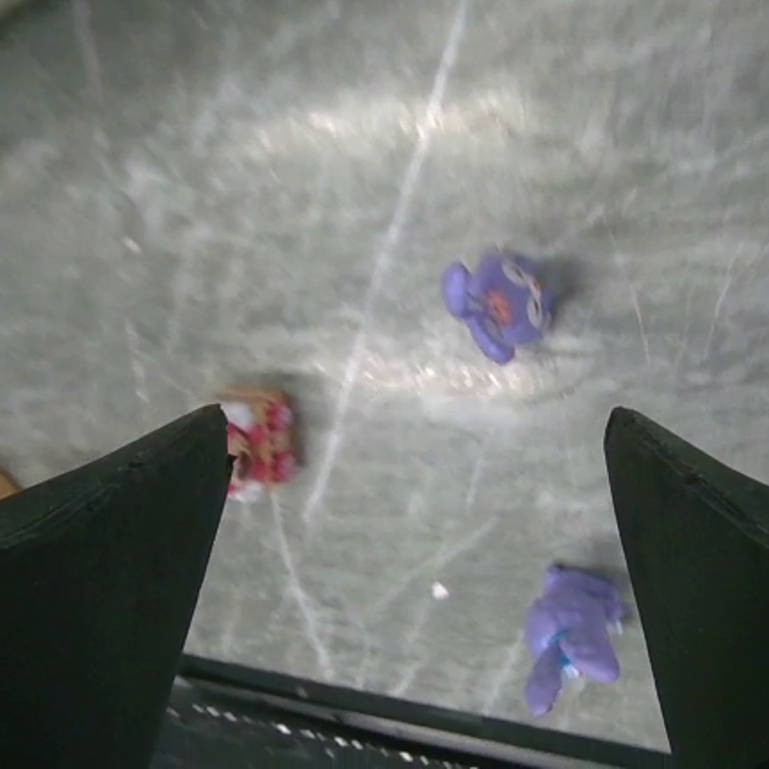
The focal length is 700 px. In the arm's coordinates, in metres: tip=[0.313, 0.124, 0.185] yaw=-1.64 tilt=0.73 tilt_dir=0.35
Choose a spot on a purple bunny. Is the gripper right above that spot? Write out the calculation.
Purple bunny: at (572, 618)
Going straight down, the gripper lands at: (567, 300)
Error right in the picture: about 0.015 m
Error up in the picture: about -0.124 m
Picture right, in the arm's axes = (cos(yaw), sin(yaw)) = (cos(-1.64), sin(-1.64)) = (-0.069, -0.998)
Picture up, in the arm's axes = (-sin(yaw), cos(yaw)) = (0.998, -0.069)
Move = error right * picture right + error up * picture up = 0.015 * (-0.069, -0.998) + (-0.124) * (0.998, -0.069) = (-0.125, -0.006) m
Goal = tip + move = (0.313, 0.124) + (-0.125, -0.006) = (0.188, 0.118) m
Distance to move = sqrt((-0.125)^2 + (-0.006)^2) = 0.125 m
Lined up (within 0.02 m)? 0.125 >= 0.02, so no
